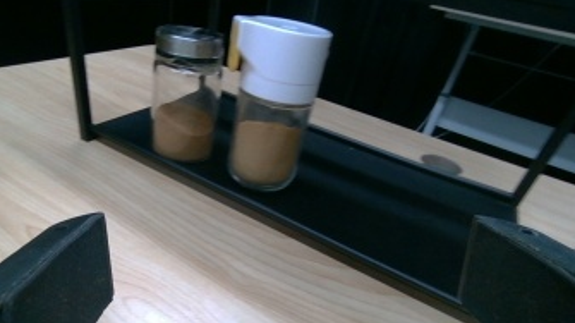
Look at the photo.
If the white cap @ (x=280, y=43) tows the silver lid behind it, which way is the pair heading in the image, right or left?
Right.

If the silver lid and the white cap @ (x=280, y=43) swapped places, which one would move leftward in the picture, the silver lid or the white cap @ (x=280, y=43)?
The white cap.

